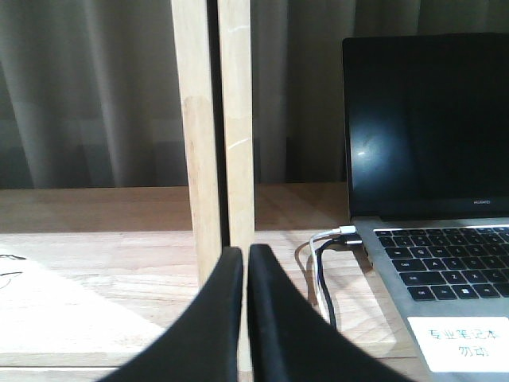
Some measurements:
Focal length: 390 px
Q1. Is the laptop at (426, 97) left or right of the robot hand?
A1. right

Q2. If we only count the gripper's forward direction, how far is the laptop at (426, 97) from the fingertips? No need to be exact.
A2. 36 cm

